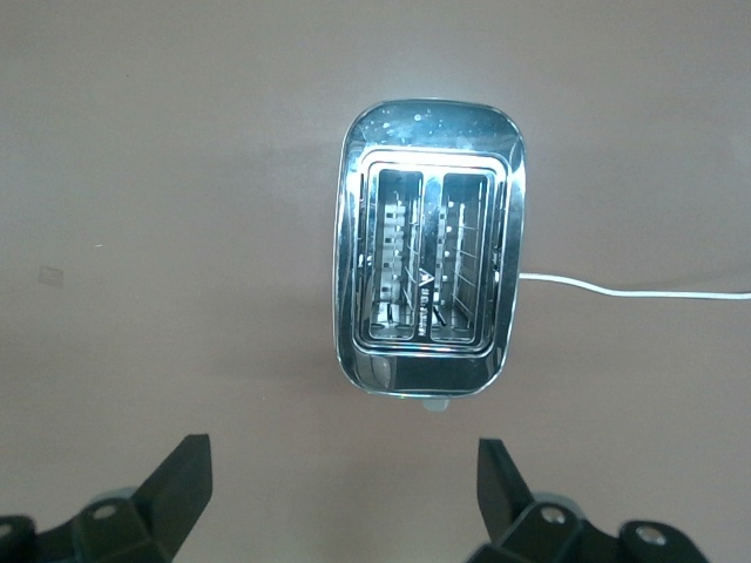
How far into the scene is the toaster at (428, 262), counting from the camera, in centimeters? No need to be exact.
The toaster at (428, 262) appears at a camera distance of 37 centimeters.

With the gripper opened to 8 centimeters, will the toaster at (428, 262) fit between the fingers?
no

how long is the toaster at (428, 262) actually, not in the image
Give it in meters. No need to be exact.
Based on the photo, the length of the toaster at (428, 262) is estimated at 0.25 meters.

